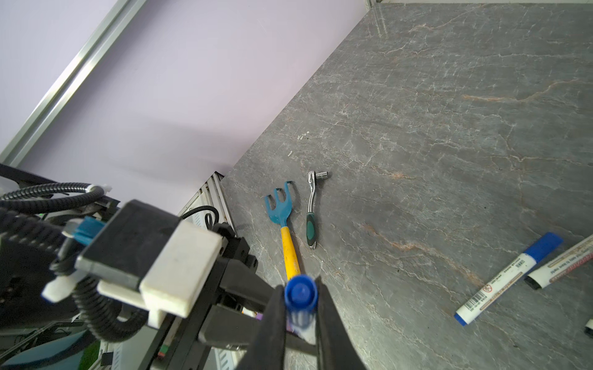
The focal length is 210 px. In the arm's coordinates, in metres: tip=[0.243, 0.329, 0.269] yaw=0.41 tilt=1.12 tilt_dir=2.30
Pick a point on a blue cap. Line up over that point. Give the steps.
Blue cap: at (299, 292)
Where the gripper would land: (401, 309)
Offset right in the image ≈ 0.009 m (measured parallel to the ground, though from here the point appears left of the landing spot)
Offset up in the image ≈ 0.000 m
Image right, in the arm's axes = (cos(yaw), sin(yaw)) = (cos(0.41), sin(0.41)) = (0.917, 0.399)
Image up, in the arm's axes = (-sin(yaw), cos(yaw)) = (-0.399, 0.917)
Move = offset right × image right + offset up × image up = 0.009 × (0.917, 0.399) + 0.000 × (-0.399, 0.917) = (0.008, 0.004) m
Target = tip + move = (0.243, 0.329) + (0.008, 0.004) = (0.251, 0.333) m
Distance to move = √(0.008² + 0.004²) = 0.009 m
Lined up to begin with (within 0.02 m)? 0.009 < 0.02, so yes
